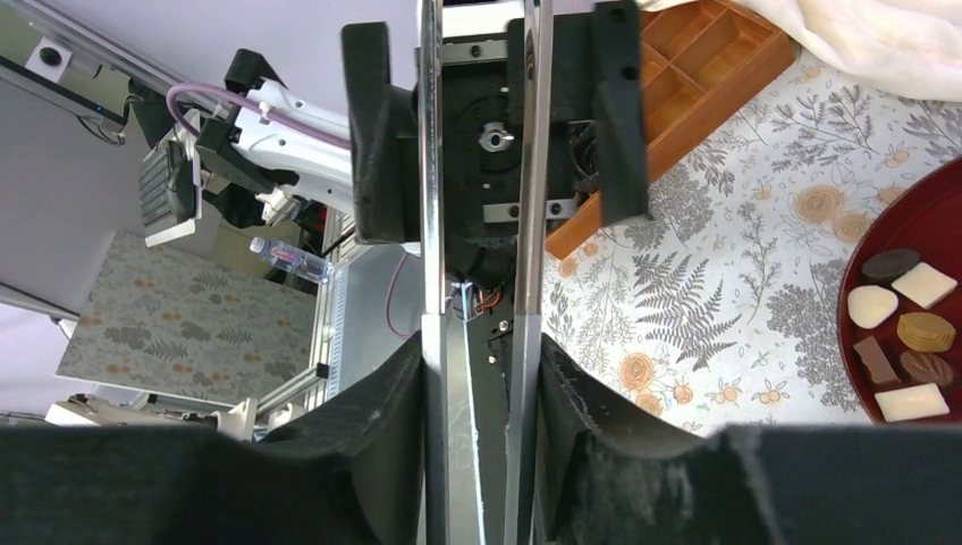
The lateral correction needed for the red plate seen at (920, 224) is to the right.
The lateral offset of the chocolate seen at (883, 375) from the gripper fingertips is thirty centimetres right.
